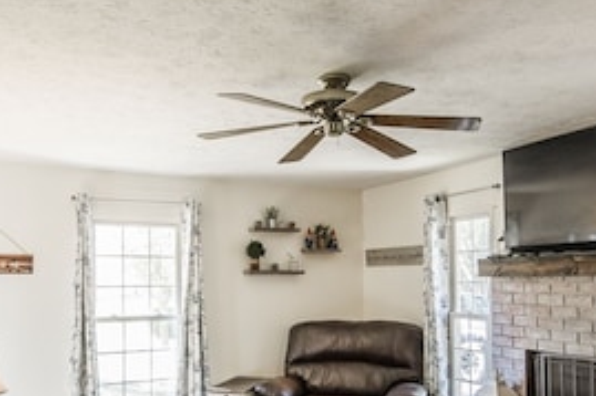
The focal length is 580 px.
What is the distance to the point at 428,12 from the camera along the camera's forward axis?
2.14m

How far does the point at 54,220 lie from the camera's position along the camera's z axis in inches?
186

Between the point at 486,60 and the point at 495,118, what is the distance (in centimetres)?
94

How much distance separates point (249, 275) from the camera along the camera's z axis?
5502 mm

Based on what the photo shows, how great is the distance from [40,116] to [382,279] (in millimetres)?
3558

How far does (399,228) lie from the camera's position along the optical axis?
18.2 feet

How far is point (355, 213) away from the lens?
6072mm

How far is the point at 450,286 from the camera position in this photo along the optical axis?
16.3 ft

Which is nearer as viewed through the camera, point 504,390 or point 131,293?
point 504,390

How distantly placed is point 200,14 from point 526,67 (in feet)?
4.79

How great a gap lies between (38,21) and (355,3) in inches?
44.6

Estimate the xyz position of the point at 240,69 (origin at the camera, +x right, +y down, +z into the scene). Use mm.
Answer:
(-251, -547, 2663)

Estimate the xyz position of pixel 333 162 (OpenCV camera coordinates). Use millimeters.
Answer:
(283, -252, 4656)

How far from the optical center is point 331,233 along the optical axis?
5852 mm

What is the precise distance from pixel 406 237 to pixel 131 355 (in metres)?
2.70

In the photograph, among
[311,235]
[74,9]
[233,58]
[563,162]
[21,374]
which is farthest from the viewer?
[311,235]

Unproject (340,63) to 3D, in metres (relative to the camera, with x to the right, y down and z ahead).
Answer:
(0.18, -0.56, 2.58)

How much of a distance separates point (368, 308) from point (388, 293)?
39 centimetres

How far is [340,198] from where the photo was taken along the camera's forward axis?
601 centimetres

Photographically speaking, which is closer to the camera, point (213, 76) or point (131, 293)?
point (213, 76)

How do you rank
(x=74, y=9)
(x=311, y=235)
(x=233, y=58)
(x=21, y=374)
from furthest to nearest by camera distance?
1. (x=311, y=235)
2. (x=21, y=374)
3. (x=233, y=58)
4. (x=74, y=9)

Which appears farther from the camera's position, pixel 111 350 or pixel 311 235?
pixel 311 235

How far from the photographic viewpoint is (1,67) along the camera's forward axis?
264 centimetres
